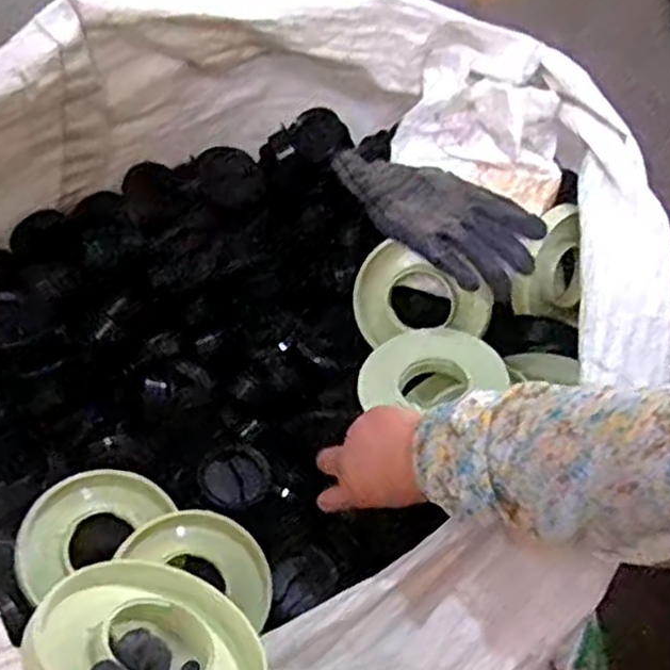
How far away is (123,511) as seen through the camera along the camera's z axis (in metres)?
0.678

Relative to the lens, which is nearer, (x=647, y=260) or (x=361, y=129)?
(x=647, y=260)

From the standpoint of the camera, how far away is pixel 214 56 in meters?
0.749

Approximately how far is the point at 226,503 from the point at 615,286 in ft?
1.295

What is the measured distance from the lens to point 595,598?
520mm

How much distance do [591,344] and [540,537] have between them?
0.181 m

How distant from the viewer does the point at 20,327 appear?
73.1 cm

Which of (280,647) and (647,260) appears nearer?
(280,647)

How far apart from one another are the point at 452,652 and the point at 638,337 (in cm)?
28.8

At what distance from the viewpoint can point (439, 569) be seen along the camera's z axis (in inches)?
22.33

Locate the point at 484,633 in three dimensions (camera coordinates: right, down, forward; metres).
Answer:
(0.101, 0.202, 0.524)

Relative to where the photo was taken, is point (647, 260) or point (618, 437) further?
point (647, 260)

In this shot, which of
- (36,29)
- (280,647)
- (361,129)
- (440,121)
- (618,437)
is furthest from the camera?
(361,129)

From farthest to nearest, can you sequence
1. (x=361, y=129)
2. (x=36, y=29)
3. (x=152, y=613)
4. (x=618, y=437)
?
(x=361, y=129) > (x=36, y=29) > (x=152, y=613) > (x=618, y=437)

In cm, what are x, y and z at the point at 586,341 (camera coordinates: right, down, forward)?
(19.8, 0.5, 61.9)

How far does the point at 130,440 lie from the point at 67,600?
305mm

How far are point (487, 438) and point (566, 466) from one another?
0.058 m

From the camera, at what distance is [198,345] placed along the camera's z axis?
770mm

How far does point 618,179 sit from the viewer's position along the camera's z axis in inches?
29.27

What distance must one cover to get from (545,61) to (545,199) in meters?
0.133

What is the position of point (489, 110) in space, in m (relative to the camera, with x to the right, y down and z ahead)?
(0.152, -0.220, 0.789)

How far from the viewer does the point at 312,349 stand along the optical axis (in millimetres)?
787

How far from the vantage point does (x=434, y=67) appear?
0.807 meters
